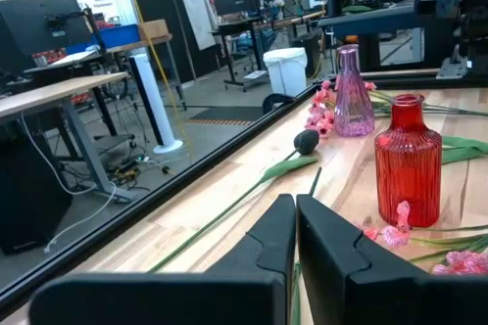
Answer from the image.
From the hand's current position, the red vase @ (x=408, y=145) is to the right.
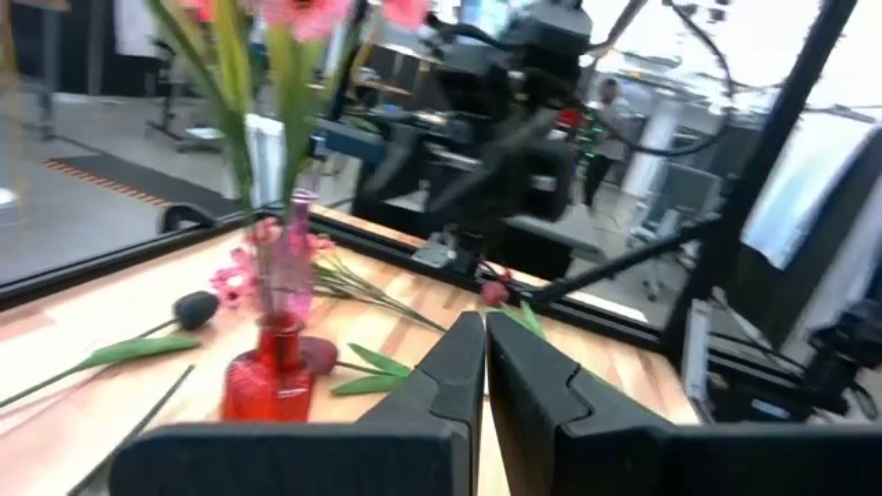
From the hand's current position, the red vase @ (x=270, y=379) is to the left.
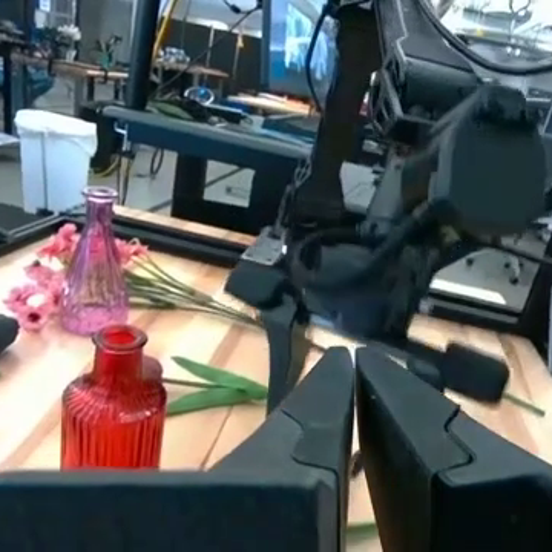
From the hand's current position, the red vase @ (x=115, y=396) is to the left.
